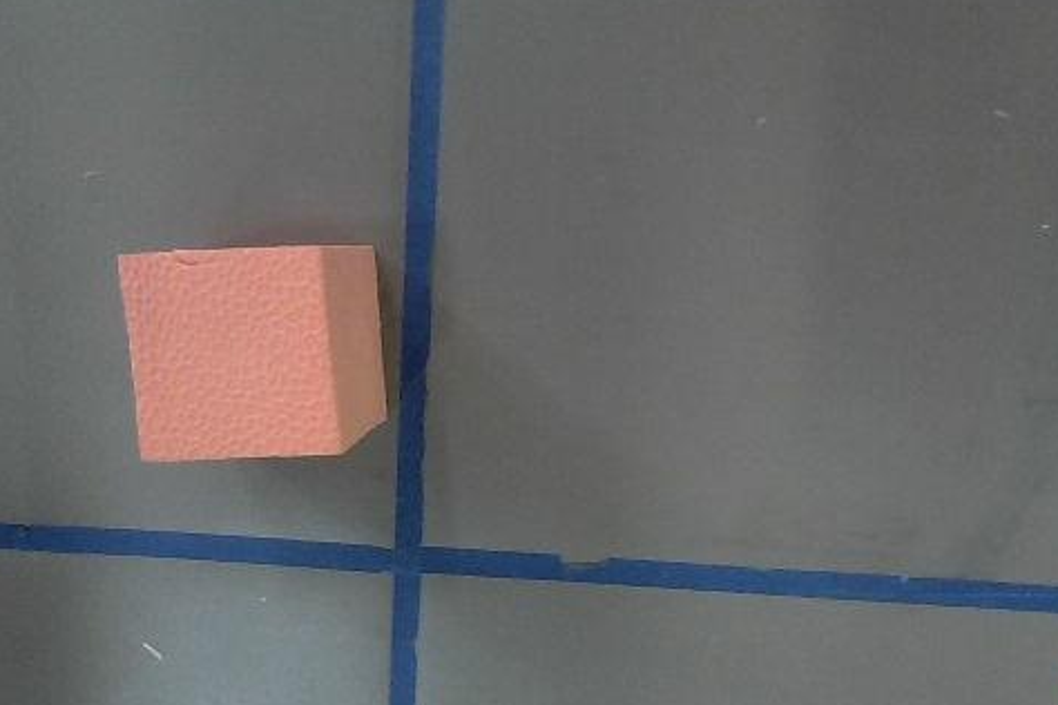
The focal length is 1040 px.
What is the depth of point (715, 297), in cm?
34.3
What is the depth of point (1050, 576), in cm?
35.8
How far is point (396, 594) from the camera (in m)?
0.37
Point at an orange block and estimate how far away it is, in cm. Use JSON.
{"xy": [255, 342], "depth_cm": 29.1}
